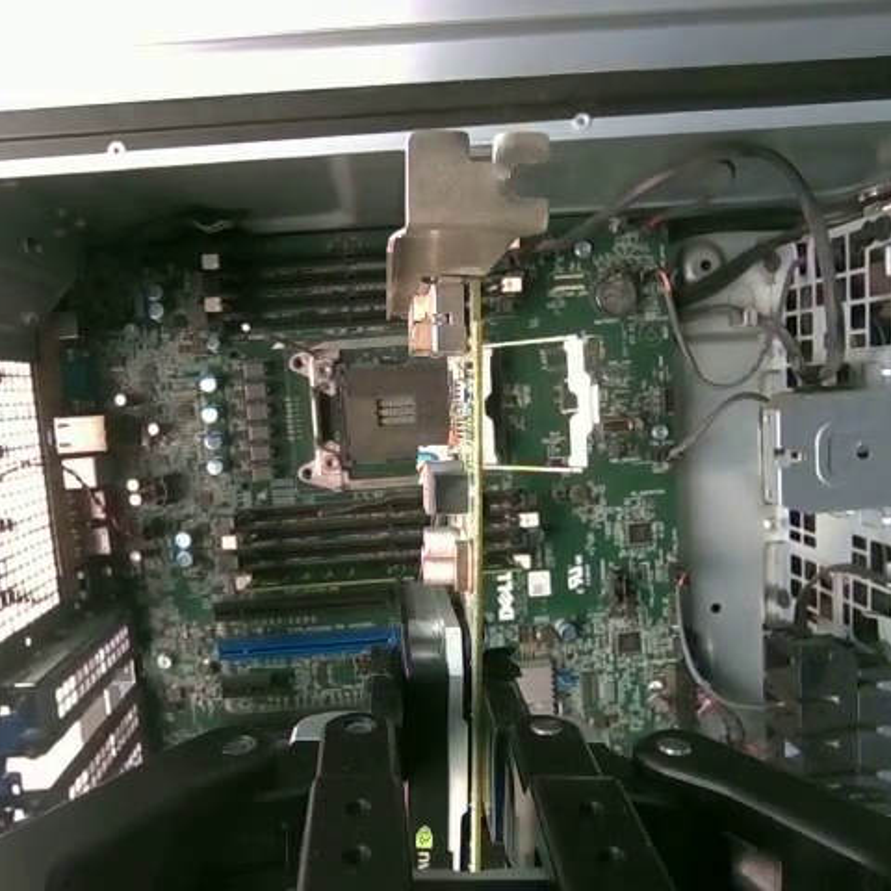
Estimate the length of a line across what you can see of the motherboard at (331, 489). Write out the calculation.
True span ≈ 28.8 cm
Endpoints: (110, 489), (674, 489)
Span in the image = 674 - 110 = 564 px
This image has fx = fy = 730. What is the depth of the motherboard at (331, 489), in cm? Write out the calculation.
Depth = focal length × true span / span in the image = 730 × 28.8 / 564 = 37.3 cm
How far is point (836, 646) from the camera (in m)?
0.32
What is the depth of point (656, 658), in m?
0.39
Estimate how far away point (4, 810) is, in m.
0.27
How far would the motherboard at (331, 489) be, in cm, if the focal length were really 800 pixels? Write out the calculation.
Depth = focal length × true span / span in the image = 800 × 28.8 / 564 = 40.9 cm
